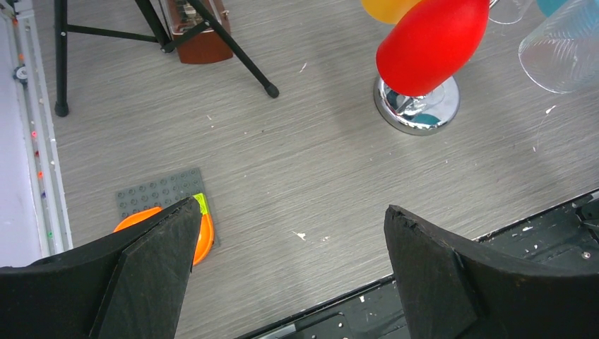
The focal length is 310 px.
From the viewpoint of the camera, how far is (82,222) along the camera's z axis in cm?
45.5

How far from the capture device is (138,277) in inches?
3.51

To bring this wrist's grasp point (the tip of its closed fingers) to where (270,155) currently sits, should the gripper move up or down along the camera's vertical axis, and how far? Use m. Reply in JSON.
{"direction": "up", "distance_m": 0.043}

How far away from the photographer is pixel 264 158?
494 mm

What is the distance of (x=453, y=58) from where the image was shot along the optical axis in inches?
10.91

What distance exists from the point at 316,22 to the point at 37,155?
0.537 meters

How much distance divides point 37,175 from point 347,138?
0.514 meters

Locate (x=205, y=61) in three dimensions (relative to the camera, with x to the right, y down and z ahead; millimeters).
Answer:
(-166, -191, 536)

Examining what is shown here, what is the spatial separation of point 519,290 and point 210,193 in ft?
1.491

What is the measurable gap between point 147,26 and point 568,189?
785 mm

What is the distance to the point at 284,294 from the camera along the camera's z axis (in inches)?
17.24

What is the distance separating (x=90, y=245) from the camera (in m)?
0.087

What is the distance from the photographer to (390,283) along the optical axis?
1.465ft

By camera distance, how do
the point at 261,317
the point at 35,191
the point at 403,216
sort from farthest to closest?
the point at 35,191 → the point at 261,317 → the point at 403,216

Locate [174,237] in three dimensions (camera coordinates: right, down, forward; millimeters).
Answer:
(-47, 25, 115)

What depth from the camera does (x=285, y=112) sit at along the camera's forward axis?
1.702ft

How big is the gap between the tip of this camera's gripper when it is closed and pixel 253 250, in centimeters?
32.7

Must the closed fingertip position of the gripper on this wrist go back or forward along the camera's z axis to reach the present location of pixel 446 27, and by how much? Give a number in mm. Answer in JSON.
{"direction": "forward", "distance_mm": 110}

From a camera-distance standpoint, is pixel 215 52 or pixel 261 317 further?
pixel 215 52

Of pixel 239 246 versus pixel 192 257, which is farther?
pixel 239 246

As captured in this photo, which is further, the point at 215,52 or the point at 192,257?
the point at 215,52

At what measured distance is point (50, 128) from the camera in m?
0.497

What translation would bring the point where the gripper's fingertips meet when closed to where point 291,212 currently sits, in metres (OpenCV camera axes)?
(-0.009, 0.046, 0.322)

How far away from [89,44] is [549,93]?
836 mm

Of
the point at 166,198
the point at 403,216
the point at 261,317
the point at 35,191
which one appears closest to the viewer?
the point at 403,216

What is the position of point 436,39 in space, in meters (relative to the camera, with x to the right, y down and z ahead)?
(0.121, -0.116, 0.268)

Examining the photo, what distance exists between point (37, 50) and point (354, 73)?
1.874 ft
